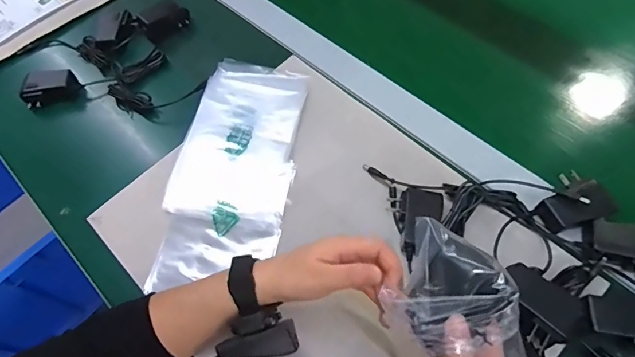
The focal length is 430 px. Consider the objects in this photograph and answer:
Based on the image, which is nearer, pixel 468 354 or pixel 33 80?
pixel 468 354

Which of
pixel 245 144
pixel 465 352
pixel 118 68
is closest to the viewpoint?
pixel 465 352

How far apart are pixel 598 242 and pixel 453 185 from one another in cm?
15.2

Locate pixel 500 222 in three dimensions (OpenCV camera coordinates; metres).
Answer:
(0.202, 0.048, 0.490)

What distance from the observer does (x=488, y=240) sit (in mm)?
474

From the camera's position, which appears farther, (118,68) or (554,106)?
(554,106)

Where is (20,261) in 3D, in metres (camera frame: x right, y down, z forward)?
(-0.482, 0.135, 0.674)

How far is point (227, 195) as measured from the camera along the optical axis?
1.696 feet

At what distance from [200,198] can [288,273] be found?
7.26 inches

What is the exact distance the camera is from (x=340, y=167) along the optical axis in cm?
52.5

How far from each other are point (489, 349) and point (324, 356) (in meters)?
0.175

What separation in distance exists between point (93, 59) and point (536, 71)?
741 millimetres

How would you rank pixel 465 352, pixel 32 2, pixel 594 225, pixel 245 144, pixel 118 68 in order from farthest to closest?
1. pixel 32 2
2. pixel 118 68
3. pixel 245 144
4. pixel 594 225
5. pixel 465 352

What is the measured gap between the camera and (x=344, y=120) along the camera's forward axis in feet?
1.789

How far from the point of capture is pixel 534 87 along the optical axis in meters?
0.780

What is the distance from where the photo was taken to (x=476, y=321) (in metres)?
0.322

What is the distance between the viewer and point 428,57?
0.822 metres

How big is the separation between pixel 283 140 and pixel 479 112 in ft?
1.480

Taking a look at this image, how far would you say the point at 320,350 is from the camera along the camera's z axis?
44.7cm

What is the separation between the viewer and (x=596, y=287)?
0.462 meters

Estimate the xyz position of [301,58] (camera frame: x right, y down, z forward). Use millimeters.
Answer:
(-24, -175, 622)

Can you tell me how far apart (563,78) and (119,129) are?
2.411 ft
